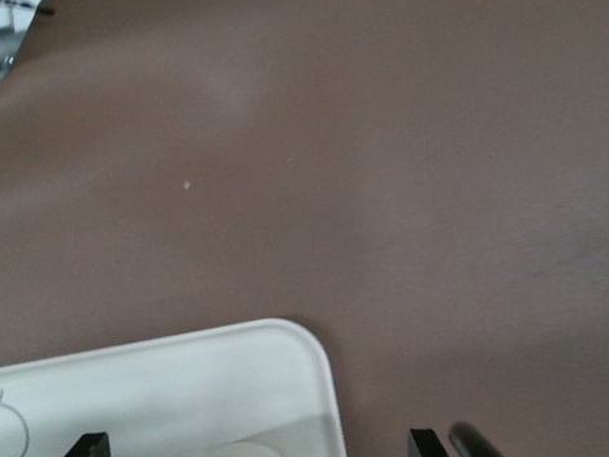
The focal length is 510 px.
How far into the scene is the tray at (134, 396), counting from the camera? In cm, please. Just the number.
28.6
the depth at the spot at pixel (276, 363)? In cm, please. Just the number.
28.6
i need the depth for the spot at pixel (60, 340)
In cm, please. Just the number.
29.7
